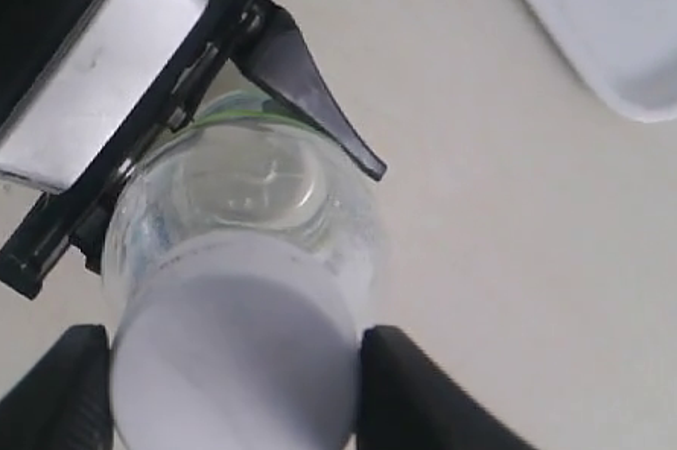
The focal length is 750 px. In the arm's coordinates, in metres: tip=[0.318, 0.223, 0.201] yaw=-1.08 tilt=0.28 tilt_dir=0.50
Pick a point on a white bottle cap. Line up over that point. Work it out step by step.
White bottle cap: at (233, 389)
Spot straight below the gripper: (223, 206)
Gap right in the picture: about -0.001 m
Gap up in the picture: about 0.006 m (as if seen from straight overhead; perspective puts the point's pixel below the landing spot)
Picture right, in the arm's axes = (cos(yaw), sin(yaw)) = (cos(-1.08), sin(-1.08)) = (0.471, -0.882)
Picture up, in the arm's axes = (-sin(yaw), cos(yaw)) = (0.882, 0.471)
Move = gap right * picture right + gap up * picture up = -0.001 * (0.471, -0.882) + 0.006 * (0.882, 0.471) = (0.005, 0.004) m
Goal = tip + move = (0.318, 0.223) + (0.005, 0.004) = (0.323, 0.227) m
Length of the move = sqrt(0.005^2 + 0.004^2) = 0.006 m
Lined up before the move (within 0.02 m)? 0.006 < 0.02, so yes
